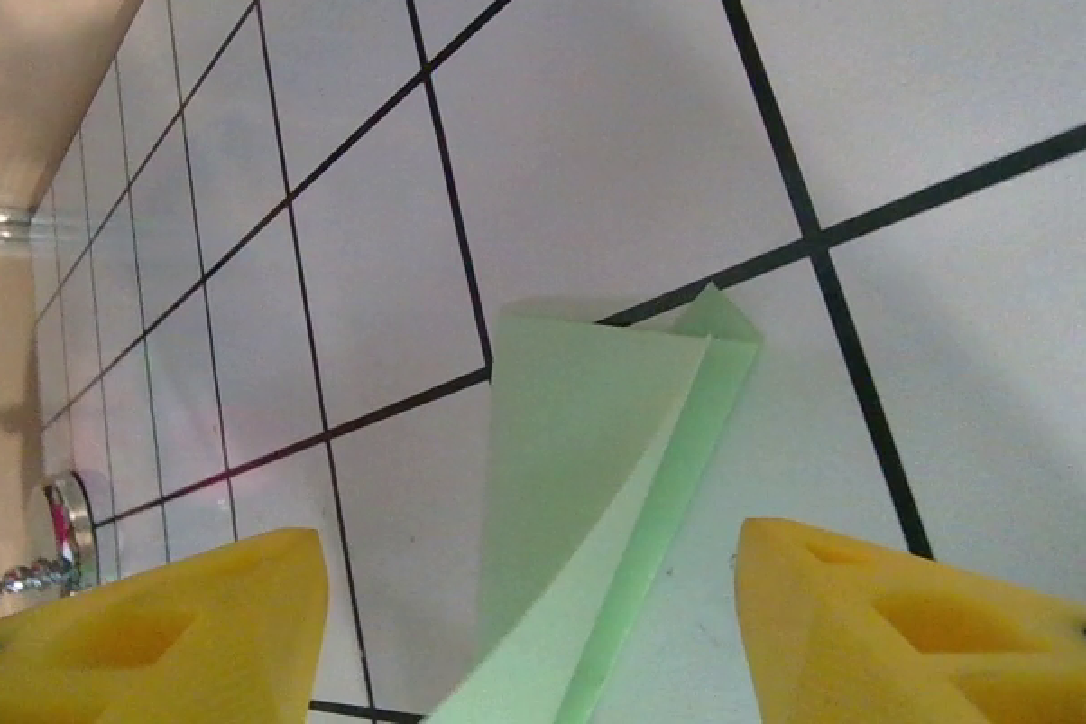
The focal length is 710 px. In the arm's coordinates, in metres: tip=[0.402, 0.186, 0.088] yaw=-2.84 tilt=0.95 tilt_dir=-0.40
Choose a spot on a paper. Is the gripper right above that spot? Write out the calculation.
Paper: at (608, 421)
Where the gripper would land: (792, 486)
Error right in the picture ≈ -0.046 m
Error up in the picture ≈ 0.010 m
Picture right, in the arm's axes = (cos(yaw), sin(yaw)) = (cos(-2.84), sin(-2.84)) = (-0.955, -0.297)
Picture up, in the arm's axes = (-sin(yaw), cos(yaw)) = (0.297, -0.955)
Move = error right × picture right + error up × picture up = -0.046 × (-0.955, -0.297) + 0.010 × (0.297, -0.955) = (0.047, 0.004) m
New position = tip + move = (0.402, 0.186) + (0.047, 0.004) = (0.449, 0.190) m
Length of the move = √(0.047² + 0.004²) = 0.047 m
Lined up (within 0.02 m)? 0.047 ≥ 0.02, so no
